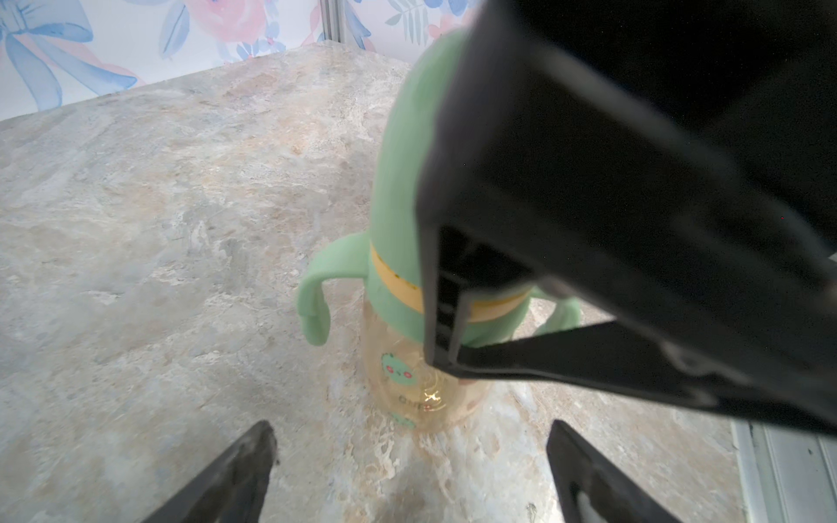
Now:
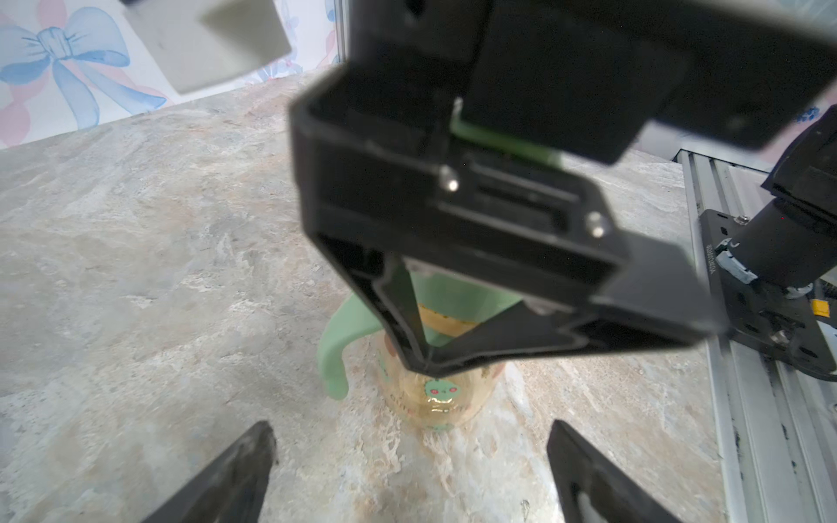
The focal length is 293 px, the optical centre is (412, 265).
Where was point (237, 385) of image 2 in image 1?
[213, 386]
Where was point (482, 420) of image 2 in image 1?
[483, 417]
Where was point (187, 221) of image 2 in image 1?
[158, 208]
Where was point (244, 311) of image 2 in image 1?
[221, 305]
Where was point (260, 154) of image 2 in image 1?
[240, 137]
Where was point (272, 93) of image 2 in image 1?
[253, 72]
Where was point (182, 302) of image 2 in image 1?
[152, 297]
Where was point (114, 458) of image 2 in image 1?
[70, 475]
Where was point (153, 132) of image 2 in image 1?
[121, 114]
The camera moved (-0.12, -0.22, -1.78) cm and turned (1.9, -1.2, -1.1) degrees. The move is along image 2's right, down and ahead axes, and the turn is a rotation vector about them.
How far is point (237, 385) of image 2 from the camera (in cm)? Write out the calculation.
In image 1: (213, 386)
Lens distortion: small, but non-square pixels can throw off triangulation
Depth by eye ~ 18.4 cm
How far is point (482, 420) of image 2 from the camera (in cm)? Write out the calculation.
In image 1: (483, 417)
Lens distortion: small, but non-square pixels can throw off triangulation
Depth by eye ~ 18.0 cm
